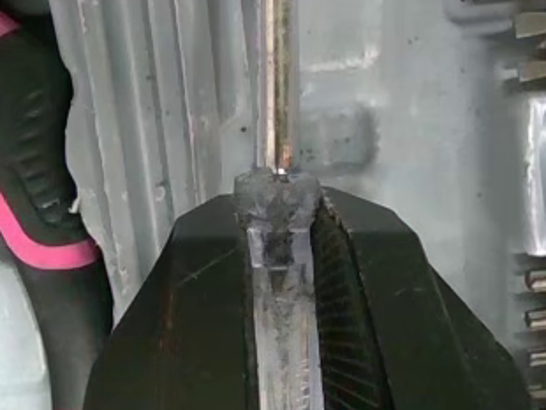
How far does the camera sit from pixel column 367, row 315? 7.0 centimeters
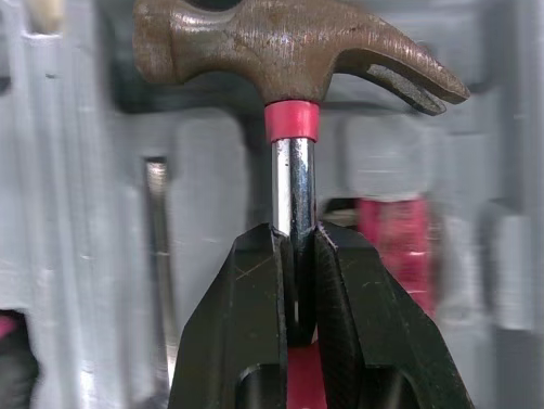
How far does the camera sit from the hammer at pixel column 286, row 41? 9.1 centimeters
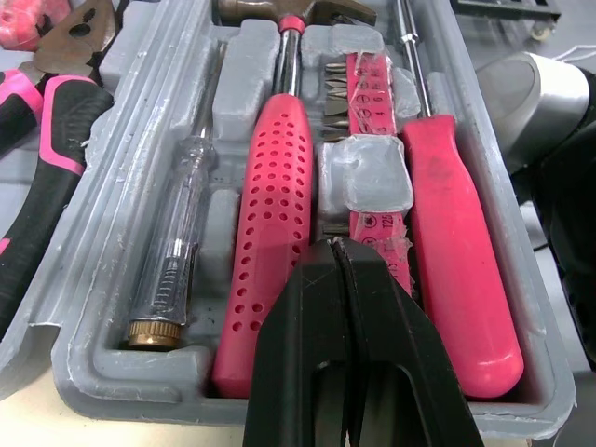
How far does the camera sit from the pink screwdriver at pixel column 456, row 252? 9.6 centimeters
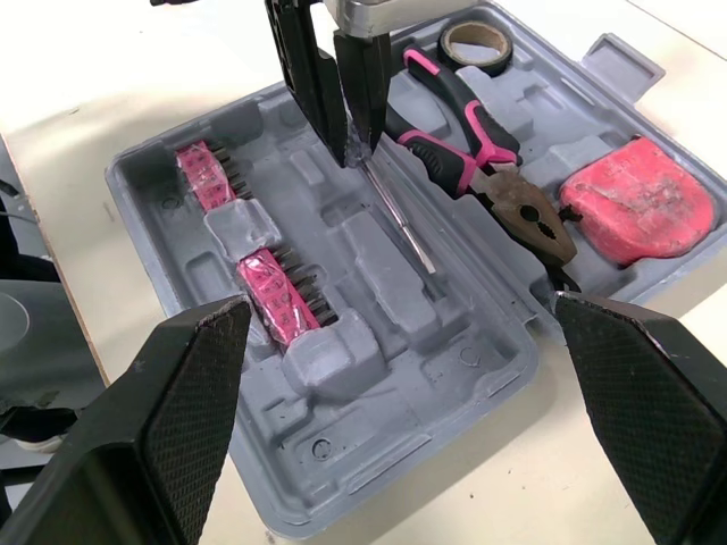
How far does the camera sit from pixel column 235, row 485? 17.0 centimeters
